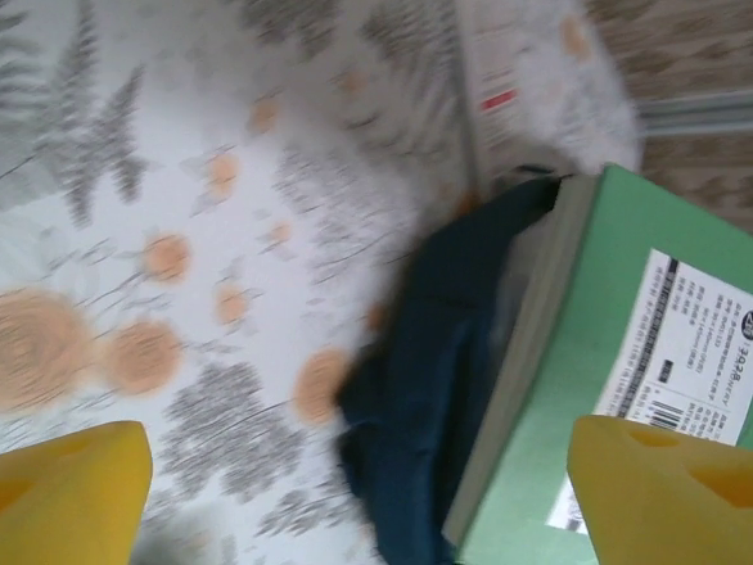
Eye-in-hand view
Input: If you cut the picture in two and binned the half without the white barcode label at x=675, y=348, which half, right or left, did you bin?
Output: Left.
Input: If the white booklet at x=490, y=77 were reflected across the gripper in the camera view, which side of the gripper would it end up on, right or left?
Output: Left.
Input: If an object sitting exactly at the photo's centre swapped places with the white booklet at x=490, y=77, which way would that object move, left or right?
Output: Right.
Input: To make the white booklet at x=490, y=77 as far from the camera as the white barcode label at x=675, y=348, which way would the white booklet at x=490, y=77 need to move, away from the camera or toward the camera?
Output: Toward the camera.
